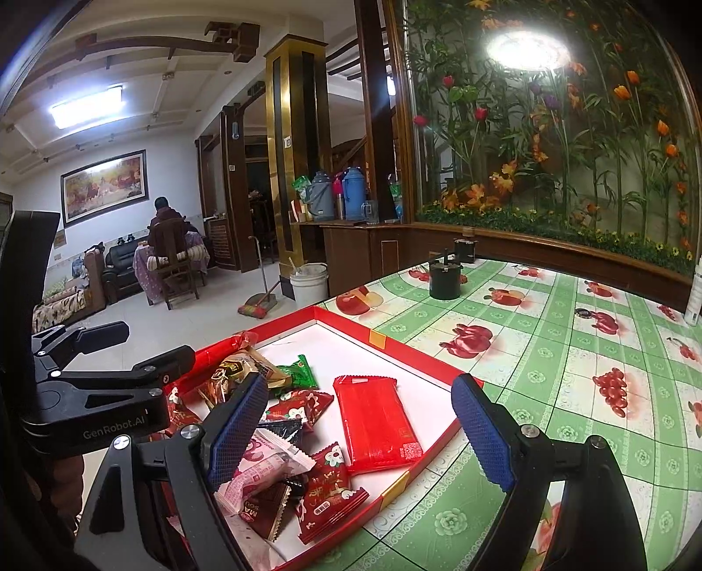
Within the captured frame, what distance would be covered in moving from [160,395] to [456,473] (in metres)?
0.198

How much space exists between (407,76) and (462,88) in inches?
15.25

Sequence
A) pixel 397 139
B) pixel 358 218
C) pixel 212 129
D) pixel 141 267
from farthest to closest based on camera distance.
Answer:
pixel 212 129
pixel 141 267
pixel 358 218
pixel 397 139

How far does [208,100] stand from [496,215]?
172.28 inches

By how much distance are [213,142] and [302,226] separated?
3305 mm

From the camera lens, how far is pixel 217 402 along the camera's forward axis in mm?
201

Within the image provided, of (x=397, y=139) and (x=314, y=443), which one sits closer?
(x=314, y=443)

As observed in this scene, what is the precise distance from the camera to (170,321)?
2.210 metres

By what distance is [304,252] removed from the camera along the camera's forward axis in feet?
7.321

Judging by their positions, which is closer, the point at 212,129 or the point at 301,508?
the point at 301,508

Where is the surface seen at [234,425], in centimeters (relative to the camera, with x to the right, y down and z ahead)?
(-4.2, 4.1, 7.7)

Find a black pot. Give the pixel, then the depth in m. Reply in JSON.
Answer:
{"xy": [445, 281], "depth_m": 0.448}

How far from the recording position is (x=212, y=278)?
11.286 ft

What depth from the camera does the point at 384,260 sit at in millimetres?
1640

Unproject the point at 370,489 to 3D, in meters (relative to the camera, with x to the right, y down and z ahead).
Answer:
(0.008, 0.133, 0.158)

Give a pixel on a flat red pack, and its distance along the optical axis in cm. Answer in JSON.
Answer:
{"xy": [377, 424], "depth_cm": 19.7}

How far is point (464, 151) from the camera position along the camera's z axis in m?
1.224

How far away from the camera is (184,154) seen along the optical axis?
364.8 cm

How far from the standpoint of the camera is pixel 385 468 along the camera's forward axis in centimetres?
16.7
